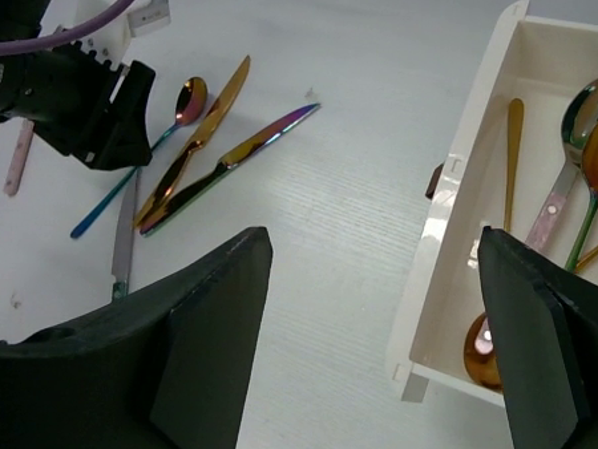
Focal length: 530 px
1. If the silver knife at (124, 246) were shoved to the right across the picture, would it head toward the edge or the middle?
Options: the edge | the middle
the middle
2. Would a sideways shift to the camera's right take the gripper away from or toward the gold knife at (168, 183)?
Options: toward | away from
away from
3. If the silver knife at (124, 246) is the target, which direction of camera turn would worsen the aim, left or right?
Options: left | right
right
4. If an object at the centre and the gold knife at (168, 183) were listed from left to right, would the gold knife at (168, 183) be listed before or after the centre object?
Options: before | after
before
